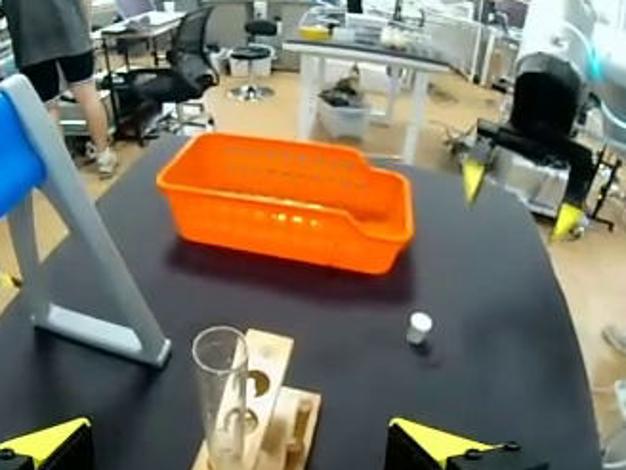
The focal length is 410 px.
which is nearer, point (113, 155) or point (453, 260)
point (453, 260)
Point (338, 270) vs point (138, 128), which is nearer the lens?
point (338, 270)
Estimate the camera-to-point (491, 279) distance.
approx. 49.7 centimetres
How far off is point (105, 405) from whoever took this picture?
approx. 30.6 centimetres
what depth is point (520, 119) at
approx. 37.2 centimetres
